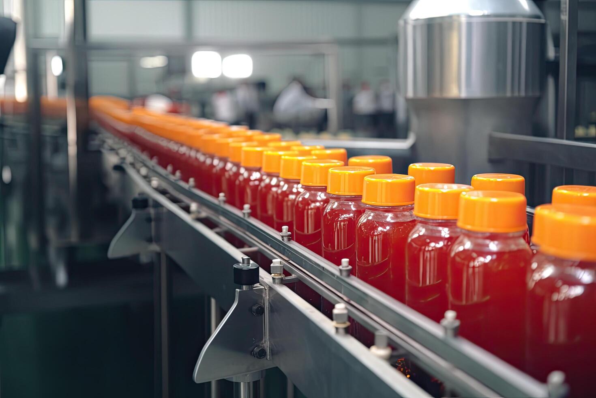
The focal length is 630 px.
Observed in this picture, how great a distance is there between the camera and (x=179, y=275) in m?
1.61

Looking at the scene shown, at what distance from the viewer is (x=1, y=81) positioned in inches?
164

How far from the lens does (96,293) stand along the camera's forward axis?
2785 mm

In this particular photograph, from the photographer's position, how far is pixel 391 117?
29.9 ft

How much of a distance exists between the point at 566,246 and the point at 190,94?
997 cm

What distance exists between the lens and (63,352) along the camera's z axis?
2445mm

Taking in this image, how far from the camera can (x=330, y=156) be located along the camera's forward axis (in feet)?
3.40

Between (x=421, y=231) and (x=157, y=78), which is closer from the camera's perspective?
(x=421, y=231)

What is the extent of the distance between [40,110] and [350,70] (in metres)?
10.4

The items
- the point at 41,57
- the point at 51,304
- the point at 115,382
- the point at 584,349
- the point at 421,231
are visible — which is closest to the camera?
the point at 584,349

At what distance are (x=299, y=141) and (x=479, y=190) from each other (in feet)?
2.50

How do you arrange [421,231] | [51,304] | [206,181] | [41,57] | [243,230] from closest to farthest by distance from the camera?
[421,231] < [243,230] < [206,181] < [51,304] < [41,57]

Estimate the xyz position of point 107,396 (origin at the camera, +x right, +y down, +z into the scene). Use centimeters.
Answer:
(-65, 67, 212)

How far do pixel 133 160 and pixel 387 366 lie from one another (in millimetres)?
1802

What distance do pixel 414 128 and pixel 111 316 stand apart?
1.62 meters

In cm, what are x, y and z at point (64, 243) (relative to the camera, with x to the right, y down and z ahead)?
(-144, 27, 385)

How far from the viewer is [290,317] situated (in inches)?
27.8

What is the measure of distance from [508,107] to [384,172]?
2.41 feet

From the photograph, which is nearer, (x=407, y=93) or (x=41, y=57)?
(x=407, y=93)

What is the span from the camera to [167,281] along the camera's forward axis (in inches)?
61.9

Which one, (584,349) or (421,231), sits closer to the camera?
(584,349)

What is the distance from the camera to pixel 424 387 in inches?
22.6

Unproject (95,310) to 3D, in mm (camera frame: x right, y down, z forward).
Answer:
(-888, 488, 2744)
